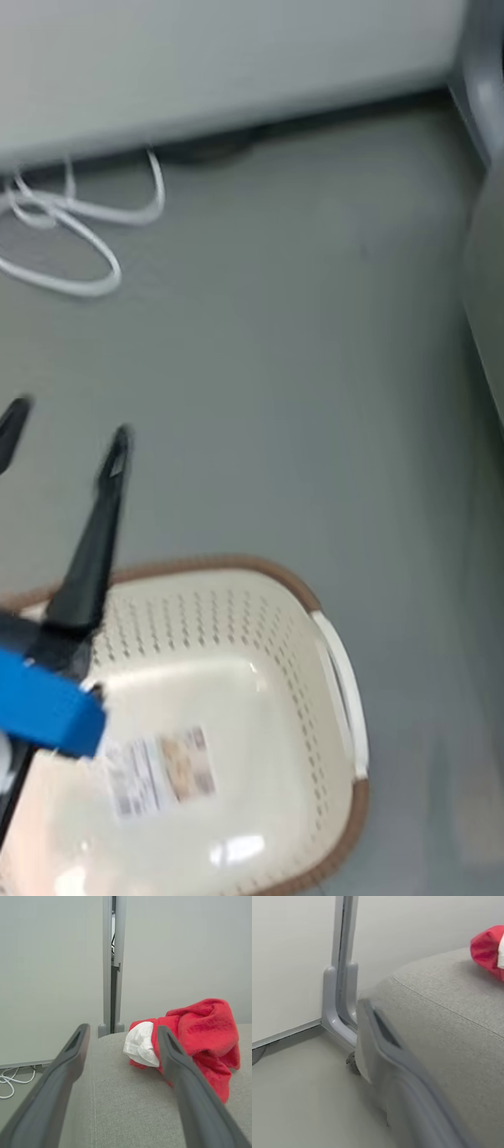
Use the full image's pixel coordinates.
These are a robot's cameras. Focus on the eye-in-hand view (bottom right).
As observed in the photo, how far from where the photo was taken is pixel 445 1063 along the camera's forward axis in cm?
48.9

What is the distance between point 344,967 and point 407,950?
26.6cm

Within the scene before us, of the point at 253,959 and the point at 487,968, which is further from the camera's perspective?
the point at 253,959

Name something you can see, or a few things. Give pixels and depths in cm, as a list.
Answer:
- grey metal post [341,928]: 78.3 cm

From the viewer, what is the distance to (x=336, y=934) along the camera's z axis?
772mm

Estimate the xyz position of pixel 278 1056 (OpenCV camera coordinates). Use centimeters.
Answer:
(-28.1, 10.1, 83.9)

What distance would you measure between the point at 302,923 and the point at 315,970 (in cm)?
14.2

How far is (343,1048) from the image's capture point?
911mm

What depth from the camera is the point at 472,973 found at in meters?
0.554

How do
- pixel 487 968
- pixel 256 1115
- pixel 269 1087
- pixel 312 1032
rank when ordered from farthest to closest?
1. pixel 312 1032
2. pixel 269 1087
3. pixel 256 1115
4. pixel 487 968

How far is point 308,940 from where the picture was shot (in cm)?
71.5

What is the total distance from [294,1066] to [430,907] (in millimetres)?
658

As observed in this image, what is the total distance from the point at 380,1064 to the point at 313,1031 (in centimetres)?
89.6

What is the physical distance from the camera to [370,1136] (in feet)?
2.262

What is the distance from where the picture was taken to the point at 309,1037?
3.055 feet

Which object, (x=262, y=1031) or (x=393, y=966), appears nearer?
(x=262, y=1031)

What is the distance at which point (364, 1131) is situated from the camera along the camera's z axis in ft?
2.284

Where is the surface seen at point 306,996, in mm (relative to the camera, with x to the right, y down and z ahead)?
(-194, -67, 804)
